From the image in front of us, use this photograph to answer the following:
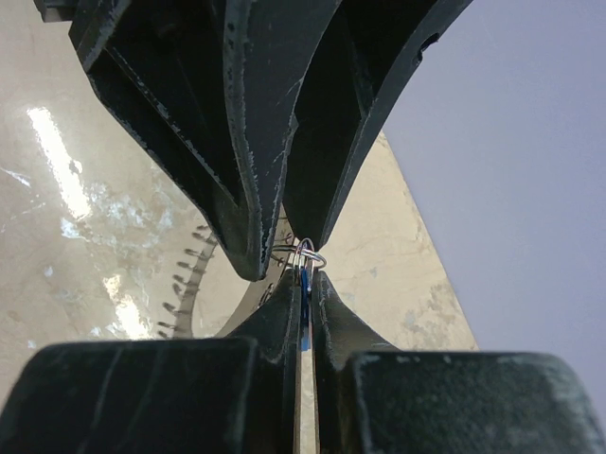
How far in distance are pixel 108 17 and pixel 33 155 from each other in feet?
1.335

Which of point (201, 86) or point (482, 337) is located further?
point (482, 337)

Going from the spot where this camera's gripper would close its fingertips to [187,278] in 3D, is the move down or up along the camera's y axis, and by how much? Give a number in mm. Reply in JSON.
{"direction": "down", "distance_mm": 38}

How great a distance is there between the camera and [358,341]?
0.078 metres

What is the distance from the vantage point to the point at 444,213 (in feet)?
2.303

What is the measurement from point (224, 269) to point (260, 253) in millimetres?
379

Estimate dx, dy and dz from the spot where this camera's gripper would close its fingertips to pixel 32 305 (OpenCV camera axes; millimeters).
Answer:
(-271, 54, 211)

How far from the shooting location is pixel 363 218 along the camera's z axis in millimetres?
644

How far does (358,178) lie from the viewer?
661mm

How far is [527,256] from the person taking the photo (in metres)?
0.620

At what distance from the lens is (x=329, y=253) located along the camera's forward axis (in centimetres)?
58.5

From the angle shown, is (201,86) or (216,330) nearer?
(201,86)

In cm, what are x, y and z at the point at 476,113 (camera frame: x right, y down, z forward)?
(27.1, -19.4, 60.2)

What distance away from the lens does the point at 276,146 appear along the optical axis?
8.6 centimetres

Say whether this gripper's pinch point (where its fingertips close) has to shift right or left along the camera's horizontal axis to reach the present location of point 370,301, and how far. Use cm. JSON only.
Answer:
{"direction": "right", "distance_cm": 10.0}

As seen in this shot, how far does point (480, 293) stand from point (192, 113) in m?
0.717

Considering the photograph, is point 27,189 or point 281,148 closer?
point 281,148

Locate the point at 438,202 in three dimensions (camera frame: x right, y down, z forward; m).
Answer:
(0.243, -0.056, 0.703)

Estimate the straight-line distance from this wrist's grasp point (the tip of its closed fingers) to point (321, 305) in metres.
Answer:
0.047

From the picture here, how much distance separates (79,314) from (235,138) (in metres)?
0.390

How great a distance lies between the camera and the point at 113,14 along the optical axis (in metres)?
0.072

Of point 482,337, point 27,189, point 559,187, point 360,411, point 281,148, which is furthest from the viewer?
point 482,337

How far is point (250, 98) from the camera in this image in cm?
6.9

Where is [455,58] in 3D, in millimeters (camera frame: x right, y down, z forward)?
(235, -282, 596)

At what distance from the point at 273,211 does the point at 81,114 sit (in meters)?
0.429

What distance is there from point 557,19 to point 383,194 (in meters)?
0.350

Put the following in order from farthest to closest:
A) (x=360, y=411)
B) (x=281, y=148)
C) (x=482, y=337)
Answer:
(x=482, y=337) > (x=281, y=148) > (x=360, y=411)
